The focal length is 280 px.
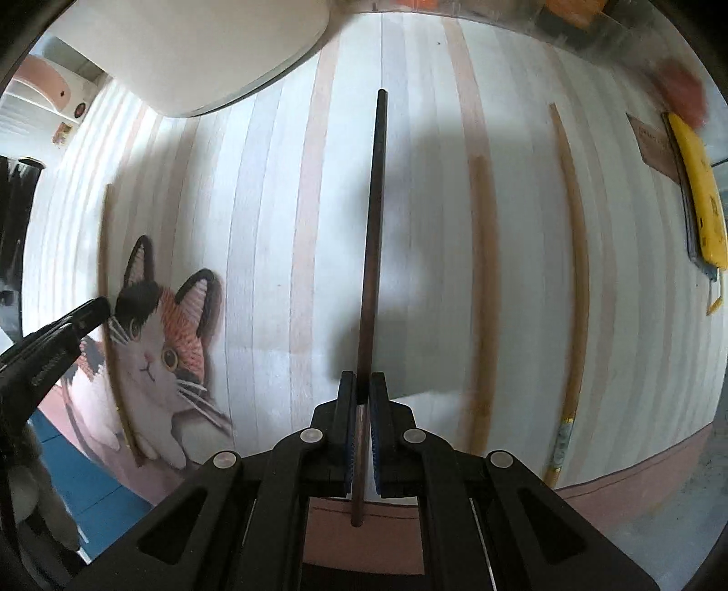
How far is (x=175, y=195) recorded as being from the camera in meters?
0.13

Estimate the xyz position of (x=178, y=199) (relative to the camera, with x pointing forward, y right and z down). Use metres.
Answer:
(0.126, -0.108, -0.064)

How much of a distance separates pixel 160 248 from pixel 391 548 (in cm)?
21.8

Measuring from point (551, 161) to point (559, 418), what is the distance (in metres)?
0.13

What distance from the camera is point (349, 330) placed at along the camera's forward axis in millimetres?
118

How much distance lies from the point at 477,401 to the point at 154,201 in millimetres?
212

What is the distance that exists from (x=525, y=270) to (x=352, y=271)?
0.08 metres

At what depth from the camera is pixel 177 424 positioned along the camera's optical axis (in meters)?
0.13

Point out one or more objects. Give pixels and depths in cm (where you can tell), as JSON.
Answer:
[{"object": "brown card", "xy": [653, 146]}, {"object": "dark brown chopstick", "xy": [374, 218], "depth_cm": 11.6}]

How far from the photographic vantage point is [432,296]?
115 mm

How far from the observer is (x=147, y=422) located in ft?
0.43

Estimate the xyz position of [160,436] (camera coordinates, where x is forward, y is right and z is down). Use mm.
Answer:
(133, -134, 83)

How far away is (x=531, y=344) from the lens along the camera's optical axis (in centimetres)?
11.0

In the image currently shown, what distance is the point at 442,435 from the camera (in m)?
0.12

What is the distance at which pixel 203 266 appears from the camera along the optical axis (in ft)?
0.41
